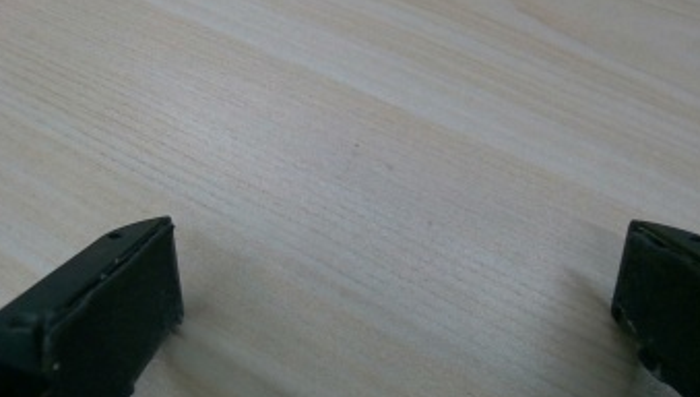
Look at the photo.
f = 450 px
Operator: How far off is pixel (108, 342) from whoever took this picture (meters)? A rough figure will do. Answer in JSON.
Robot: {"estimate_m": 0.06}
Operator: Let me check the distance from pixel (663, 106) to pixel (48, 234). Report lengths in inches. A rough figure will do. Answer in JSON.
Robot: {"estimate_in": 6}
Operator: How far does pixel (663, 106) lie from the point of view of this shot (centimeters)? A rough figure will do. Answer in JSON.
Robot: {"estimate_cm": 12}
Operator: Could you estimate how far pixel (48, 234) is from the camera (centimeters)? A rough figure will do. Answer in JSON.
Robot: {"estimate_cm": 11}
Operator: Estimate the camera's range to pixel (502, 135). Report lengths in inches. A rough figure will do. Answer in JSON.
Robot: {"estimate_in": 5}
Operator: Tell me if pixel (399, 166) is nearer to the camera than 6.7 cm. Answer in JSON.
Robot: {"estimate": false}
